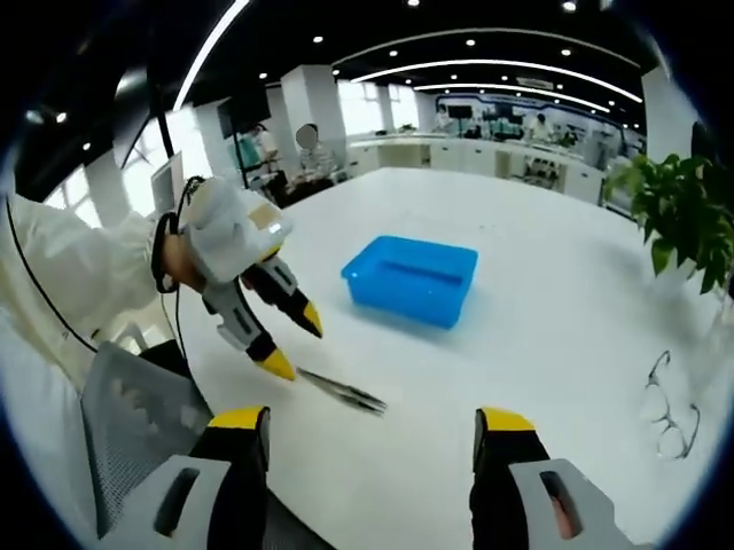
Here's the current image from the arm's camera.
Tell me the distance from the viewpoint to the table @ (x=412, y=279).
Somewhere near 38 cm.
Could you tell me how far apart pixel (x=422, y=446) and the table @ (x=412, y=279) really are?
About 25 cm apart.
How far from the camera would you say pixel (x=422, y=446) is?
About 19 cm from the camera.
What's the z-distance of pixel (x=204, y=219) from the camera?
Roughly 12 cm.
